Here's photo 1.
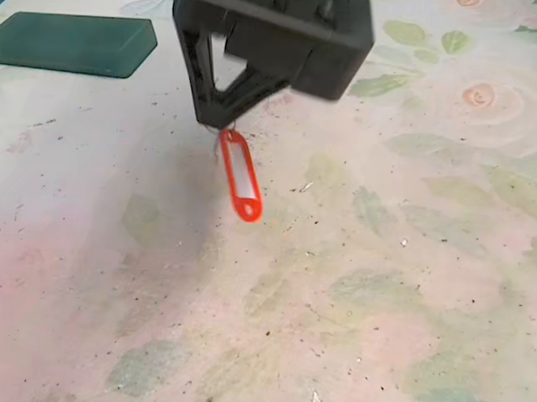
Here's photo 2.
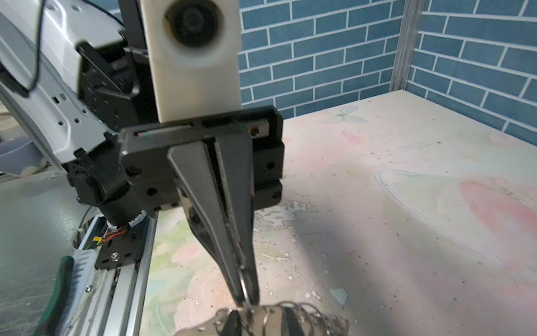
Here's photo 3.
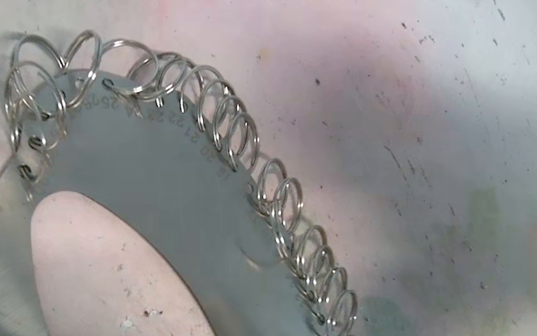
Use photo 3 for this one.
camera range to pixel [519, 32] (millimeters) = 409
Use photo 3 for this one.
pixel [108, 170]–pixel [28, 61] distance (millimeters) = 42
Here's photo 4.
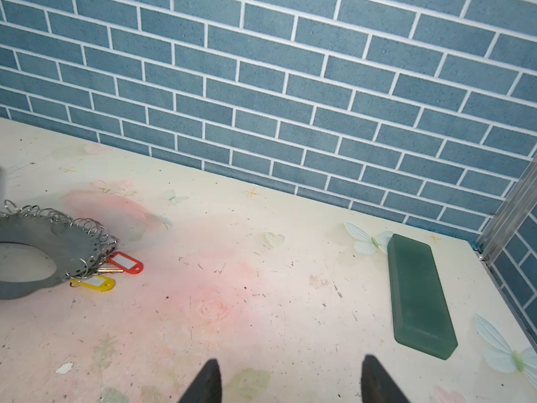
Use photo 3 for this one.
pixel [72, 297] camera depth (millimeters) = 119
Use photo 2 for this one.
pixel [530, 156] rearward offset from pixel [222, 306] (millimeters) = 158
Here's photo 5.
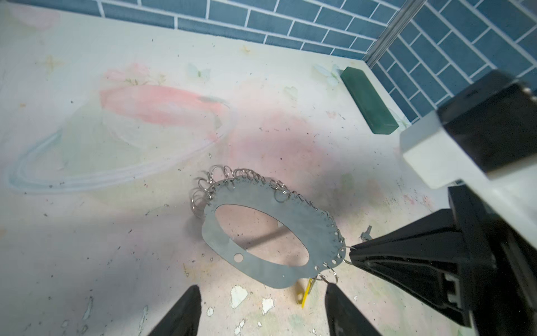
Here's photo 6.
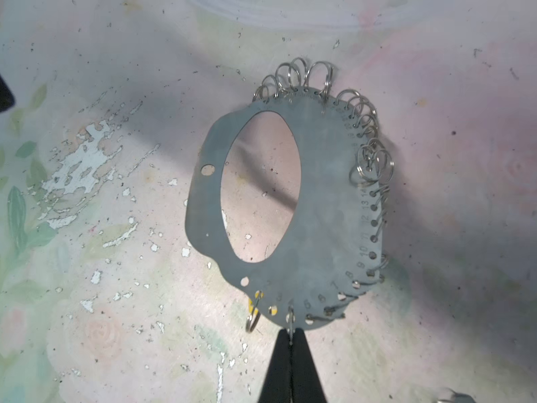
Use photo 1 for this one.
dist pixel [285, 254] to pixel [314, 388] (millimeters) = 88
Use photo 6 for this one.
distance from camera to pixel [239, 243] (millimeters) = 192
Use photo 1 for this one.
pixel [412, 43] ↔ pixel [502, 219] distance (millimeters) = 208
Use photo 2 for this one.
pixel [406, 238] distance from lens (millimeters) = 332
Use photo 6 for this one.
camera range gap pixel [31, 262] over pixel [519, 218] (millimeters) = 96
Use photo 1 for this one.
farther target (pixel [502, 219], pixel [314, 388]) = pixel [502, 219]
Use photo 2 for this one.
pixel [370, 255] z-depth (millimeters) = 317
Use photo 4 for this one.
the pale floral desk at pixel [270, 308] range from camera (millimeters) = 351
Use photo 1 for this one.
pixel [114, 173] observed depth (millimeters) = 431
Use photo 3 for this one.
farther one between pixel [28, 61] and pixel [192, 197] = pixel [192, 197]
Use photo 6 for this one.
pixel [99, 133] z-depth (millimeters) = 242
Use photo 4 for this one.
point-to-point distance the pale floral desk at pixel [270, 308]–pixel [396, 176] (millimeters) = 372
